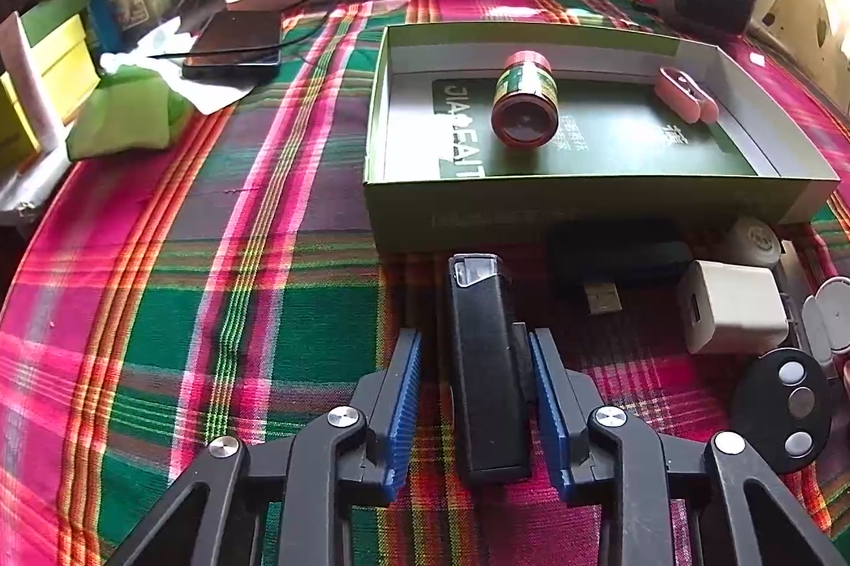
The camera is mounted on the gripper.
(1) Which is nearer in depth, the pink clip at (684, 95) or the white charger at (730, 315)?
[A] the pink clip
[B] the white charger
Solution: [B] the white charger
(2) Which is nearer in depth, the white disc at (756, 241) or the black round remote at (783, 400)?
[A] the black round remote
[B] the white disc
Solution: [A] the black round remote
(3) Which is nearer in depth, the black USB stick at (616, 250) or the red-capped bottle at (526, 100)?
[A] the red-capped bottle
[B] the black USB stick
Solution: [B] the black USB stick
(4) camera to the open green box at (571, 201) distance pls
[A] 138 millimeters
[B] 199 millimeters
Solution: [A] 138 millimeters
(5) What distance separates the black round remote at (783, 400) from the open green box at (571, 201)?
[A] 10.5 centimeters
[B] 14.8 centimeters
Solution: [A] 10.5 centimeters
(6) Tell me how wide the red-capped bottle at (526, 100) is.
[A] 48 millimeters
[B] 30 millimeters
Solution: [B] 30 millimeters
